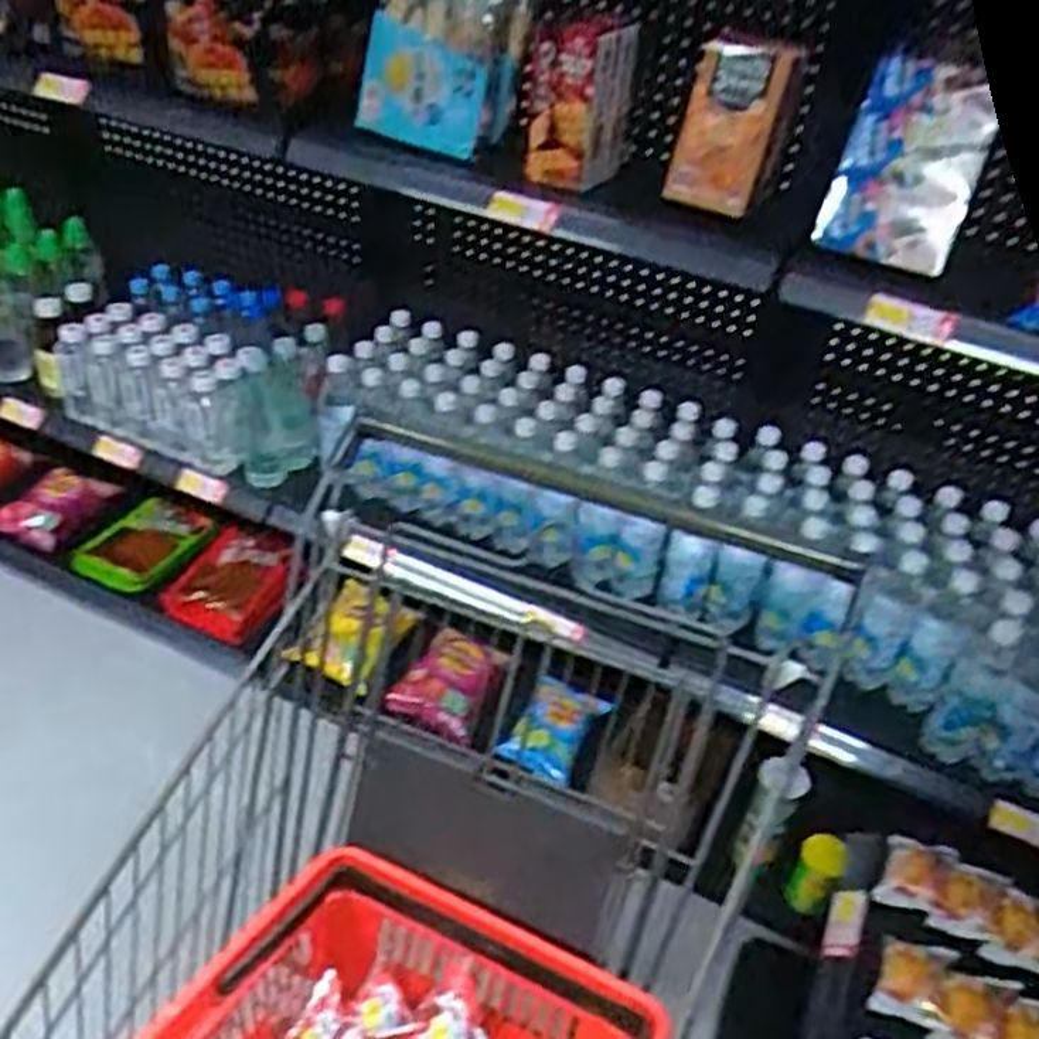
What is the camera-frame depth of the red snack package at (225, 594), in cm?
172.5
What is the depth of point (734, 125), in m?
1.17
